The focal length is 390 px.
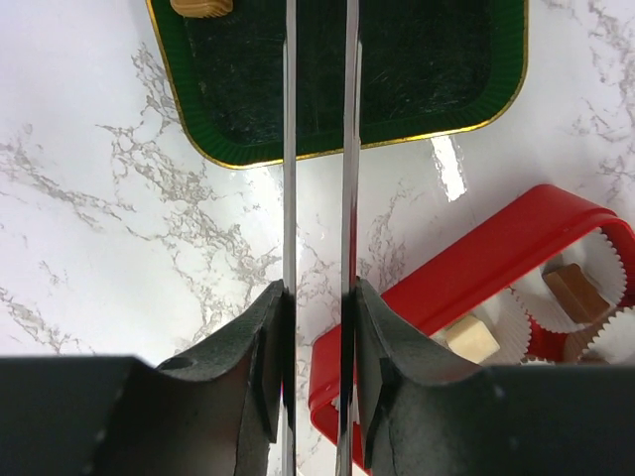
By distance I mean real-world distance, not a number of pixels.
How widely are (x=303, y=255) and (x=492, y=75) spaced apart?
154 mm

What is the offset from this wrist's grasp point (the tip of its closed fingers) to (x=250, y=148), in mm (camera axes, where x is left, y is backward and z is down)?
(41, -78, -72)

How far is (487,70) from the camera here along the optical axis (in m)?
0.213

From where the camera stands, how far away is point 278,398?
11.5 centimetres

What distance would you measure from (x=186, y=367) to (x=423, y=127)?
7.21 inches

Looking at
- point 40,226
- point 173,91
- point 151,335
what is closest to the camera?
point 173,91

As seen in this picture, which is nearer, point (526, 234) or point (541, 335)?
point (526, 234)

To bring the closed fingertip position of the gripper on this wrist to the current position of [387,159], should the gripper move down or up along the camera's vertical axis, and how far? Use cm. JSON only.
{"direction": "up", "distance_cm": 6.8}

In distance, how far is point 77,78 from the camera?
8.84 inches

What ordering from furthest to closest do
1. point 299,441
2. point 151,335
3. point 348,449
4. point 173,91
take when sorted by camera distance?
point 299,441
point 151,335
point 173,91
point 348,449

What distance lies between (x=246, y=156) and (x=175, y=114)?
0.052m

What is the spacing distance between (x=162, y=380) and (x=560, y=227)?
0.673ft

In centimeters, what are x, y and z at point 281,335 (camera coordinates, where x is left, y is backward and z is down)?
(1.3, -11.7, 2.9)

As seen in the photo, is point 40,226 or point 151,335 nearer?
point 40,226

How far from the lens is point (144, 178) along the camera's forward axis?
24.4 cm

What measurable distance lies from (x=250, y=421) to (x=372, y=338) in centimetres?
3.7

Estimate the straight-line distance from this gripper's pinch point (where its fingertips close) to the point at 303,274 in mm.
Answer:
117

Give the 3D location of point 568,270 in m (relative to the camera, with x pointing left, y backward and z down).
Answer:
(-0.151, -0.238, 0.019)

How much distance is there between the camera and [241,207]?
9.84 inches

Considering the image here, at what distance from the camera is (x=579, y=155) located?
23.2 cm

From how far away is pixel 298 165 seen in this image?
23.9cm

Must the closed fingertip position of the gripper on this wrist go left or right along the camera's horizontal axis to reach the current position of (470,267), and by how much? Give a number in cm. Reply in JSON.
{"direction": "right", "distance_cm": 8.6}

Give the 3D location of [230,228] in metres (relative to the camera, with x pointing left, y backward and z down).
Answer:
(0.061, -0.255, -0.008)

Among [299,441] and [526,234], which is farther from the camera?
[299,441]

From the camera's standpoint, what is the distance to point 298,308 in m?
0.275

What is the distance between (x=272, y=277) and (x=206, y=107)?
0.378 ft

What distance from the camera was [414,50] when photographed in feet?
0.692
